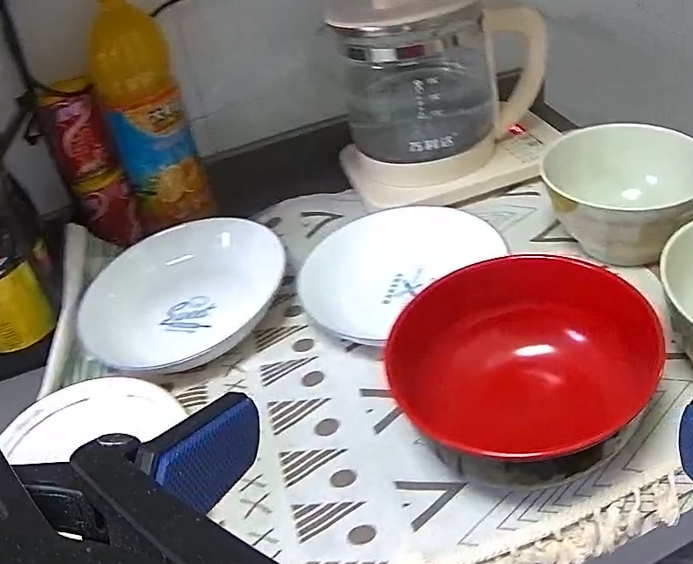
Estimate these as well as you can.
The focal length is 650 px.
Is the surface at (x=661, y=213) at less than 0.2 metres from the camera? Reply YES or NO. NO
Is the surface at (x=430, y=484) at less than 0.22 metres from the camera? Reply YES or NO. NO
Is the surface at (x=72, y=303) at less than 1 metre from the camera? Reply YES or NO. YES
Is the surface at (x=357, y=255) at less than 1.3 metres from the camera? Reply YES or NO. YES
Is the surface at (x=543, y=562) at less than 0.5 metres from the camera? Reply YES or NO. YES
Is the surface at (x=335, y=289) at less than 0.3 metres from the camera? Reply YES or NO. NO
